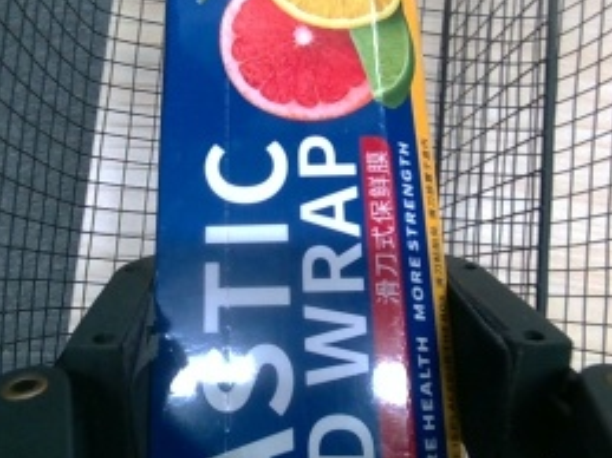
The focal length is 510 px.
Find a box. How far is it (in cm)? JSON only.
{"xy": [306, 449], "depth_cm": 7.7}
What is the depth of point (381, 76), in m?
0.092
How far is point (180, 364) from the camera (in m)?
0.081
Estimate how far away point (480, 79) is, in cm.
32.2
